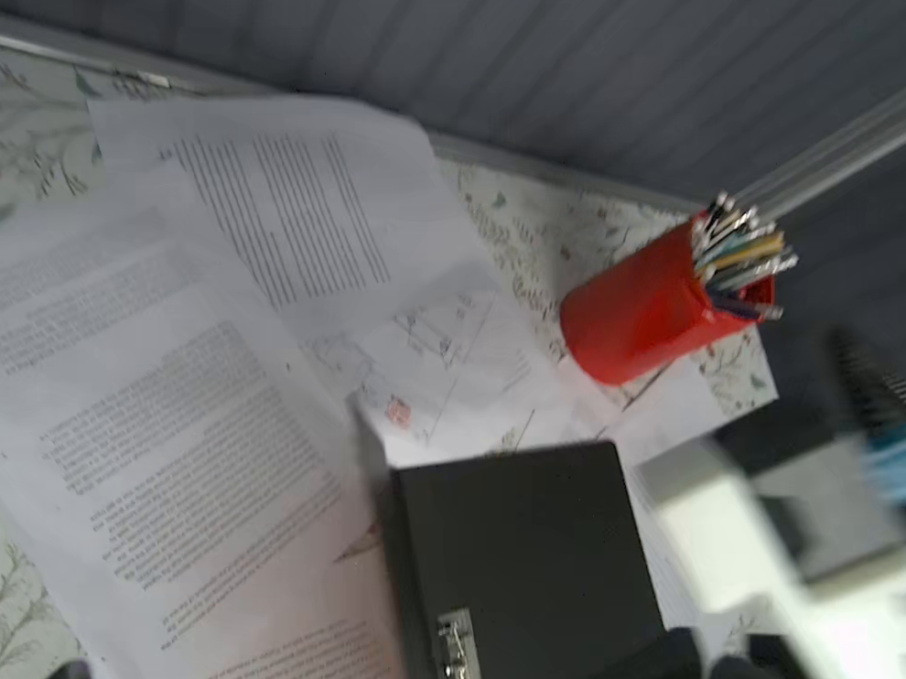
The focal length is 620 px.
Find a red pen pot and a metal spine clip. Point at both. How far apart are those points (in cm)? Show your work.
Red pen pot: at (640, 316), depth ~ 54.1 cm
Metal spine clip: at (457, 621), depth ~ 45.3 cm
Difference in the image plane ~ 27.2 cm
Depth difference = 54.1 - 45.3 = 8.8 cm
Total distance = sqrt(difference in the image plane**2 + depth difference**2) = sqrt(27.2**2 + 8.8**2) = 28.6 cm
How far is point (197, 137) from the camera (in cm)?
48.9
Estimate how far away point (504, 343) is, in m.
0.570
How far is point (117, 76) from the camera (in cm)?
47.6
